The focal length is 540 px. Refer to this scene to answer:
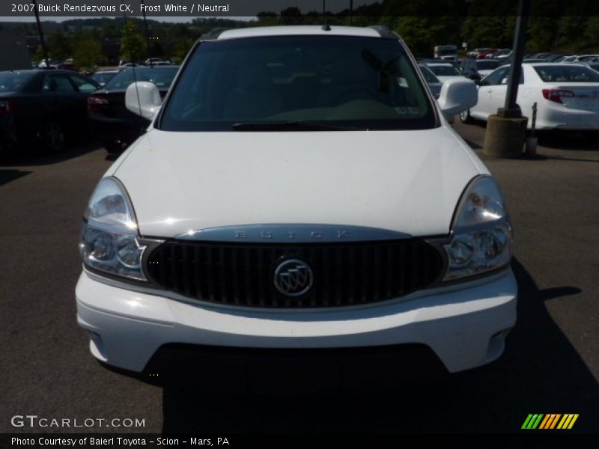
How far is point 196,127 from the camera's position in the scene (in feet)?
10.2

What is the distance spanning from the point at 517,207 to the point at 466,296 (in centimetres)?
440

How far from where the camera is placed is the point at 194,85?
3510 millimetres

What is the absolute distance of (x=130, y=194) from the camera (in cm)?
240

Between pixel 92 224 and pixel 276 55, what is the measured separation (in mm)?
1827

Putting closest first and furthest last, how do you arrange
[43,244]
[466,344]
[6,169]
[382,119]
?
[466,344]
[382,119]
[43,244]
[6,169]

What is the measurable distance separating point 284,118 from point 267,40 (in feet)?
2.65

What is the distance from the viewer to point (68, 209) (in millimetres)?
6332

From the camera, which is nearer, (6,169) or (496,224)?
(496,224)

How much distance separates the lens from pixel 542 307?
3.68m

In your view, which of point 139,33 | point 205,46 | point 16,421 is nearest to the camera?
point 16,421

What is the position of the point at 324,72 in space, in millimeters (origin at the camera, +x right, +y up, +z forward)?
(164, 990, 3549)

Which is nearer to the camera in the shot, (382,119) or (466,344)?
(466,344)

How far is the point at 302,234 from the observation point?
2.10 meters

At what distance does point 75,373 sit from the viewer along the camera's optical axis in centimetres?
299

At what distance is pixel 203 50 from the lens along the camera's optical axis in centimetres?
378

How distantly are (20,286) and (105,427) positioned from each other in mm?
2037

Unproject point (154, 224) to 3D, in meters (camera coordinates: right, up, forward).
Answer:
(-0.59, 0.00, 2.21)

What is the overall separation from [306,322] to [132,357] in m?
0.72

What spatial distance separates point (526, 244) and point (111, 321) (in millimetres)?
3988

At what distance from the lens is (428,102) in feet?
11.0

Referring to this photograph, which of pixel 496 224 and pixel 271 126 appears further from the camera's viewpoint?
pixel 271 126

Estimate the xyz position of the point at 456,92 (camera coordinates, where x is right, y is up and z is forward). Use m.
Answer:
(1.13, 0.95, 3.90)
